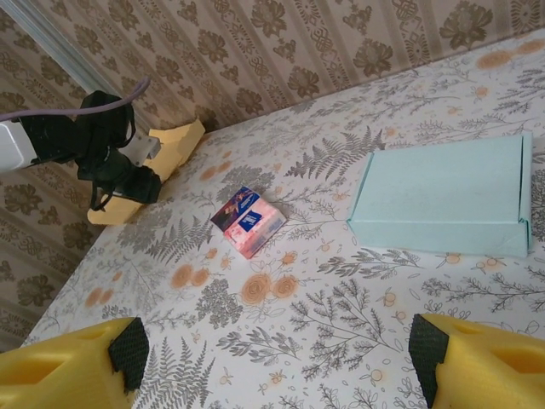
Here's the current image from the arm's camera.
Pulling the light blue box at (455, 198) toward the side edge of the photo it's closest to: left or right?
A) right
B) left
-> A) right
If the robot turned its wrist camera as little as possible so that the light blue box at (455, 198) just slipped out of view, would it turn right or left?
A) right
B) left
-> B) left
